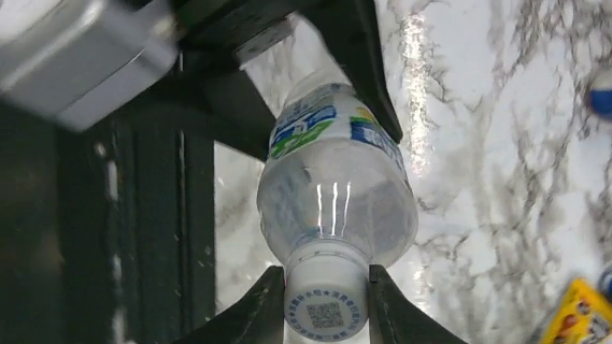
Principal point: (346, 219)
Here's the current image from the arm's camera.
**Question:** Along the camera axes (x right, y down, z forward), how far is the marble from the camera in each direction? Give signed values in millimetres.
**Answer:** [179, -27, 399]

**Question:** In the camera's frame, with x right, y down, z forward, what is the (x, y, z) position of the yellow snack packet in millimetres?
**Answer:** [216, 90, 377]

